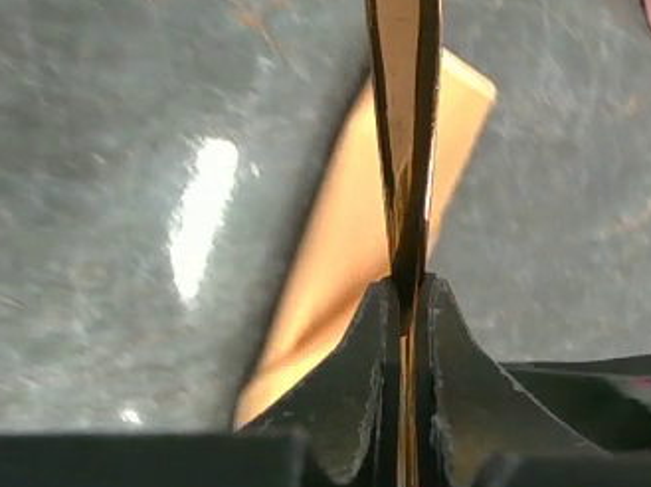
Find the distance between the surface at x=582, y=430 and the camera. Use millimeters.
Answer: Roughly 238 mm.
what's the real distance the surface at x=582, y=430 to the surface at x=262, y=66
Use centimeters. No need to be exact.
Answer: Roughly 21 cm.
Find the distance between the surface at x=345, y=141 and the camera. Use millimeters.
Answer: Roughly 380 mm.
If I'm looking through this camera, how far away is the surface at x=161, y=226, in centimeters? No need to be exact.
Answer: Roughly 34 cm.
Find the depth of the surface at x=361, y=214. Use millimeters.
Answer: Roughly 400 mm.
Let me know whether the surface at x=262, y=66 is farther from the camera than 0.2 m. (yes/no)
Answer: Yes.
